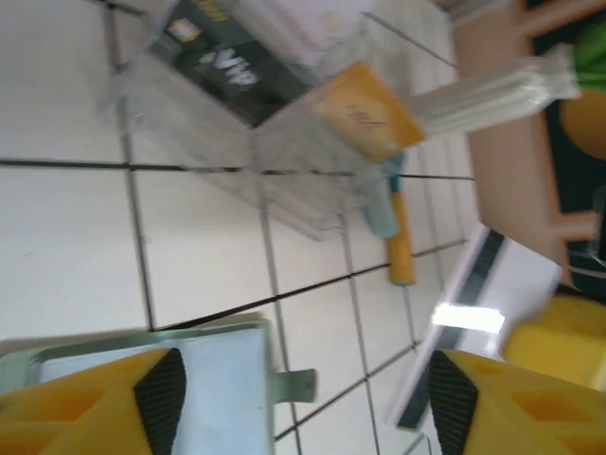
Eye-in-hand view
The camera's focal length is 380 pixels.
Operator: how far away is the spot at pixel 257,304 from the camera in this shot
Give it in cm.
Robot: 27.5 centimetres
Operator: Out of the spot at pixel 97,13 and the spot at pixel 486,342, which one is the farther away?
Robot: the spot at pixel 97,13
Operator: In this picture, how far from the camera is the spot at pixel 197,221, in cm?
Robot: 24.8 centimetres
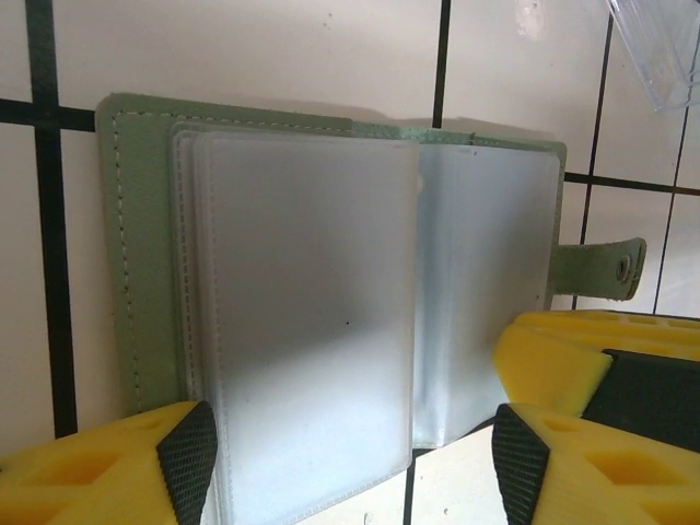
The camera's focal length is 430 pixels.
Operator: how far away is the spot at pixel 561,271 from the camera in this shot
Give it in cm.
Robot: 17.2 centimetres
Operator: Out of the spot at pixel 331,202 and the spot at pixel 516,209, which one is the farther away?
Robot: the spot at pixel 516,209
Operator: In this picture, how far from the camera is the spot at pixel 633,92, in cm?
Robot: 20.2 centimetres
